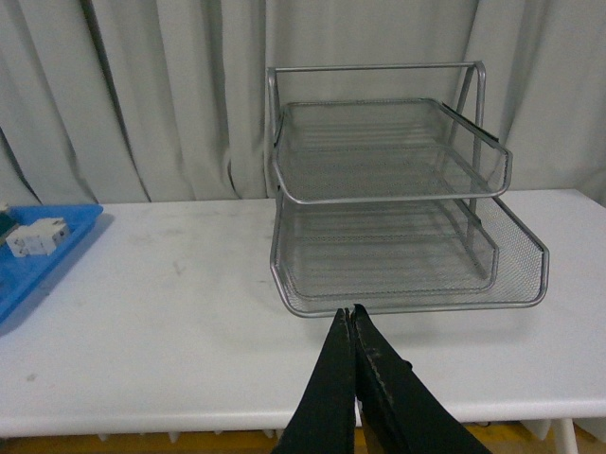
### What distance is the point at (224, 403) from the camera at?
about 37.6 cm

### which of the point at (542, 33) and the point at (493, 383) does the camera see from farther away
the point at (542, 33)

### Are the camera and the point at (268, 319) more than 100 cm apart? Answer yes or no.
no

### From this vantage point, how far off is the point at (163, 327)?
about 46.9 cm

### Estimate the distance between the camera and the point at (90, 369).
about 41.7 cm

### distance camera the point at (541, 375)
about 39.4 cm

